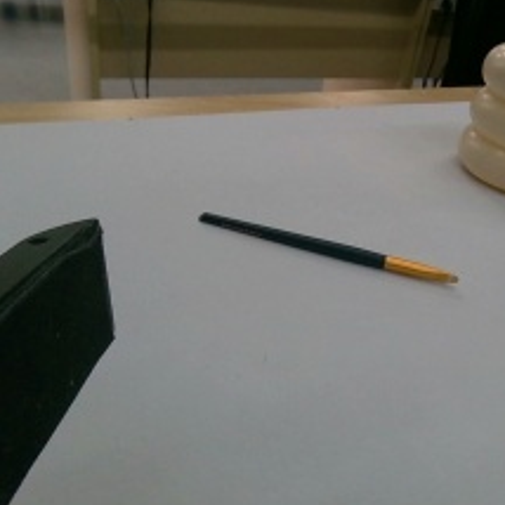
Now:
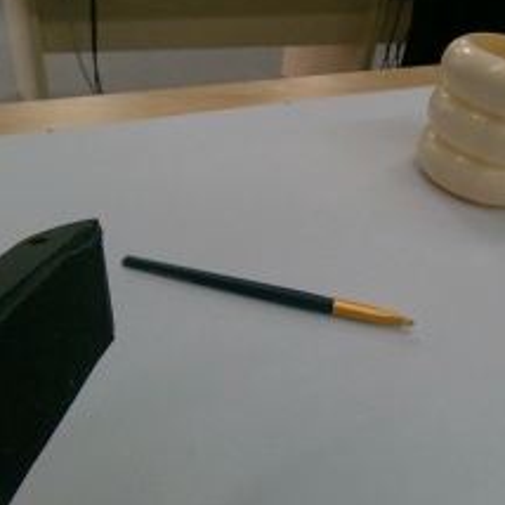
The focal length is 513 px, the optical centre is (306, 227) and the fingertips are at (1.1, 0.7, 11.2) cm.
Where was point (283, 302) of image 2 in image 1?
[339, 257]
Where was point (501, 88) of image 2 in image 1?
out of view
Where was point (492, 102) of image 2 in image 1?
out of view
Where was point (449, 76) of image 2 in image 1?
[490, 77]
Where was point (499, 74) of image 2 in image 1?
out of view
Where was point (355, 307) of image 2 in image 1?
[404, 263]
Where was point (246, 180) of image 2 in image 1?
[302, 164]
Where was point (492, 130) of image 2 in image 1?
out of view
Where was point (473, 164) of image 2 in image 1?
out of view
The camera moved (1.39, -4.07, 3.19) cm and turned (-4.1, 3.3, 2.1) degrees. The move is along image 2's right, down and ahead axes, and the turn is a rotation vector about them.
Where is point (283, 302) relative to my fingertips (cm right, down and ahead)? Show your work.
Match in image 1: (339, 257)
Lens distortion: small
Without the rotation = (339, 257) rotated by (4.1, -3.3, -2.1) degrees = (310, 220)
Disparity in y = 220 - 302 = -82 px
Pixels from centre = 220 - 227 = -7 px
Depth = (focal length × move down - pixels from centre × move ahead) / disparity = (513 × (-4.07) - (-7) × 3.19) / (-82) = (-2087.91 - (-22.33)) / (-82) = -2065.58 / (-82) = 25.2 cm
Right of the camera = (x - centre x) × depth / focal length = (283 - 306) × 25.2 / 513 = -1.1 cm
Down from the camera = (y - centre y) × depth / focal length = (302 - 227) × 25.2 / 513 = 3.7 cm
Offset = (right, down, depth) - fingertips = (-1.1, 3.7, 25.2) - (1.1, 0.7, 11.2) = (-2.2, 3.0, 14.0) cm
Between the fingers? no
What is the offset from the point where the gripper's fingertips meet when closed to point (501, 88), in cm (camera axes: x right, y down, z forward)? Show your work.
Match in image 1: out of view, so can't triangulate
Depth ≈ 31.7 cm
Right of the camera = (x - centre x) × depth / focal length = (501 - 306) × 31.7 / 513 = 12.0 cm
Down from the camera = (y - centre y) × depth / focal length = (88 - 227) × 31.7 / 513 = -8.6 cm
Offset = (right, down, depth) - fingertips = (12.0, -8.6, 31.7) - (1.1, 0.7, 11.2) = (10.9, -9.3, 20.5) cm
Between the fingers? no
